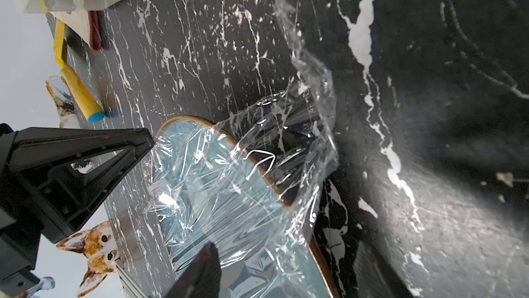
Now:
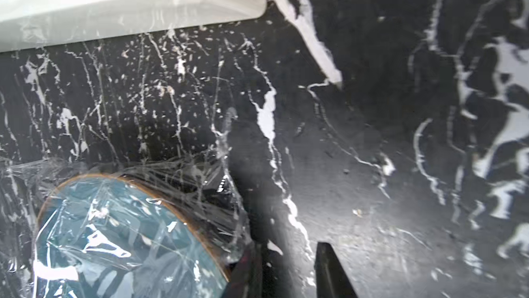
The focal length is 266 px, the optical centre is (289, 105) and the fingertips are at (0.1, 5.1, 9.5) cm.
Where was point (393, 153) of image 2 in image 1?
out of view
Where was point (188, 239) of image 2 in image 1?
[265, 188]
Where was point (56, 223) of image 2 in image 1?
[166, 160]
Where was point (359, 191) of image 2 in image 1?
[514, 144]
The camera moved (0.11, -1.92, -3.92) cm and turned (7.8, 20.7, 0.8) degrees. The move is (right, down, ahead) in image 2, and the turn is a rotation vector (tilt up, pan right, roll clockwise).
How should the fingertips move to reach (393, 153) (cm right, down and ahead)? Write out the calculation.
Same point in image 1: out of view, so can't triangulate
Depth ≈ 14.0 cm
Right of the camera ≈ 5.5 cm
Down from the camera ≈ 2.3 cm
From the fingertips = (right, down, depth) - fingertips = (5.5, 2.3, 14.0) - (0.1, 5.1, 9.5) = (5.4, -2.8, 4.5) cm
Between the fingers? no
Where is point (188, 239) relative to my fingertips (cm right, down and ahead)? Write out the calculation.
Same point in image 1: (265, 188)
Lens distortion: small
With the camera's turn undone = (265, 188) rotated by (-7.8, -20.7, -0.8) degrees = (157, 243)
Disparity in x = 157 - 188 = -31 px
Pixels from centre = 157 - 289 = -132 px
Depth = (focal length · move right - pixels from centre · move ahead) / disparity = (266 · 0.11 - (-132) · (-3.92)) / (-31) = (29.26 - 517.44) / (-31) = -488.18 / (-31) = 15.7 cm
Right of the camera ≈ -5.9 cm
Down from the camera ≈ 7.4 cm
From the fingertips = (right, down, depth) - fingertips = (-5.9, 7.4, 15.7) - (0.1, 5.1, 9.5) = (-6.0, 2.3, 6.2) cm
Between the fingers? no
